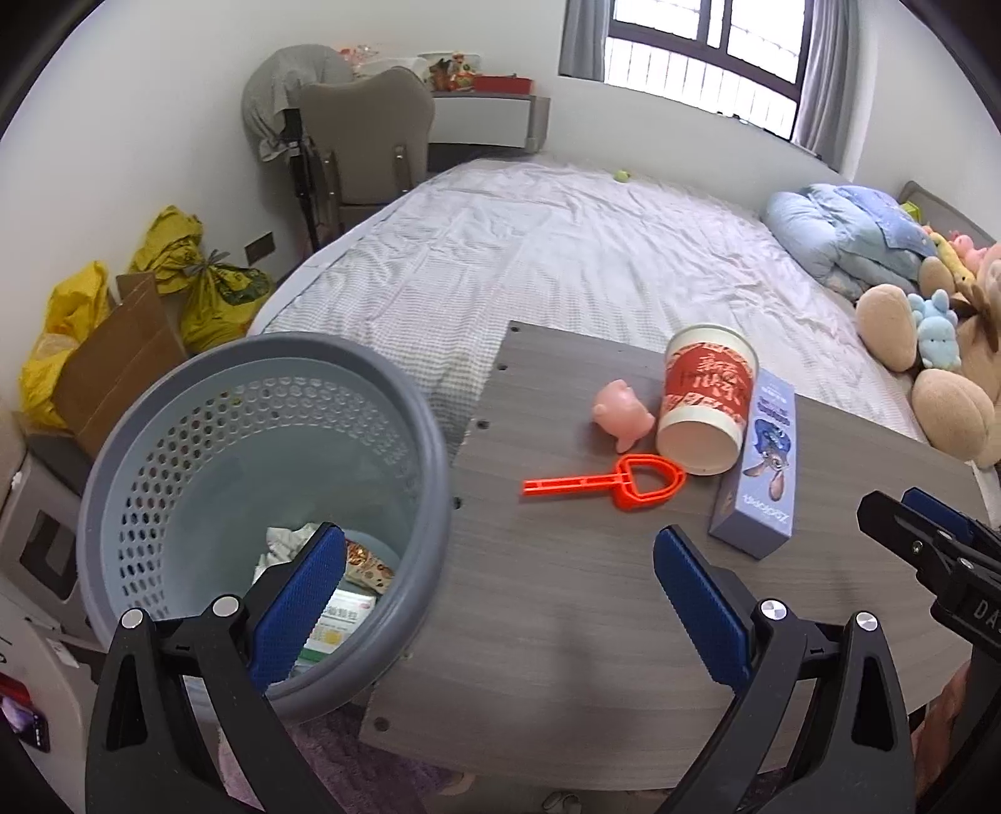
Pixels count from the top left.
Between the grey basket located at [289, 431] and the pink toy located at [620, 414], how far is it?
27.4 centimetres
